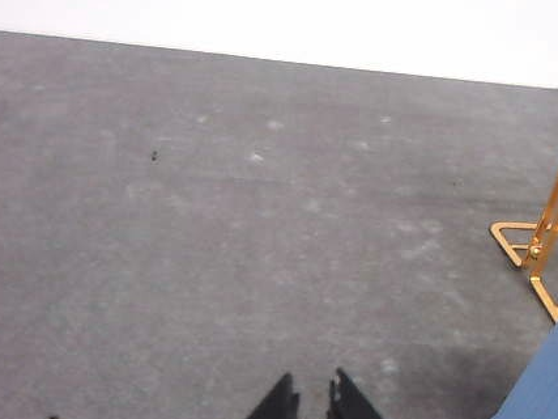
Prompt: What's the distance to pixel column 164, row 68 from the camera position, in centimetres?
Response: 64.7 centimetres

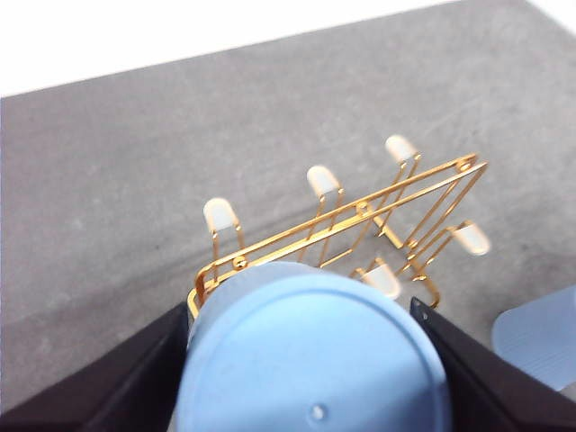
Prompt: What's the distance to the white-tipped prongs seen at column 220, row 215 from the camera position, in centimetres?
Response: 29.5 centimetres

